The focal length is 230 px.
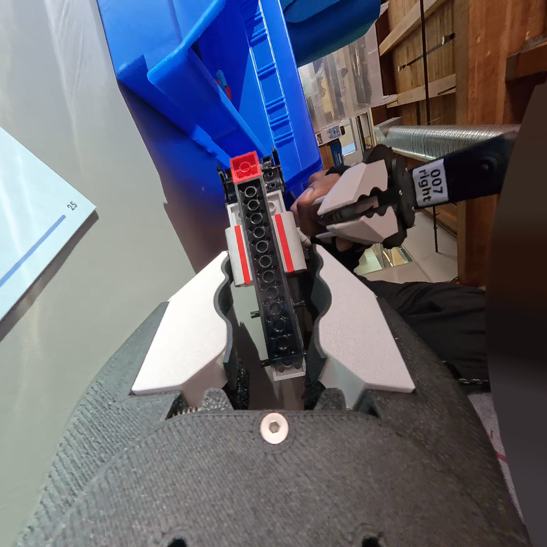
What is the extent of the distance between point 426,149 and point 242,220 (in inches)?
182.84

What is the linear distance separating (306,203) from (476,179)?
0.147 metres

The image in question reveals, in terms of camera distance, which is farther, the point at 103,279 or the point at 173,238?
the point at 173,238

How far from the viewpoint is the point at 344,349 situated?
0.236 ft

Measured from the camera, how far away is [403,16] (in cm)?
482.3

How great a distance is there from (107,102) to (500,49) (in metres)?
4.294

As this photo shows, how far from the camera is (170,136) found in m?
0.175

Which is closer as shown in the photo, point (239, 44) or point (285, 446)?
point (285, 446)

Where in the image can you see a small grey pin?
(304,240)

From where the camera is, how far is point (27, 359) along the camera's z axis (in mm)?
71

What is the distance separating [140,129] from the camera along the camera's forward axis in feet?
0.477

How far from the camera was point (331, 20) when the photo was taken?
390 millimetres

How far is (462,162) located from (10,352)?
0.303 meters

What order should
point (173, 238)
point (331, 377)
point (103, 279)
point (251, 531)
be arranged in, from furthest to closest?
point (173, 238), point (103, 279), point (331, 377), point (251, 531)

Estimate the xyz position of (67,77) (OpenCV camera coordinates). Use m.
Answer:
(-0.097, -0.092, 0.108)

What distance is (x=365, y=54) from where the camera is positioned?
50.86 inches

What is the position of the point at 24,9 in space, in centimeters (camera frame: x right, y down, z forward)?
(-10.5, -11.2, 9.7)

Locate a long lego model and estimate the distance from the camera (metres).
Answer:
[266, 266], 0.116 metres

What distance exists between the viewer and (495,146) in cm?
18.0
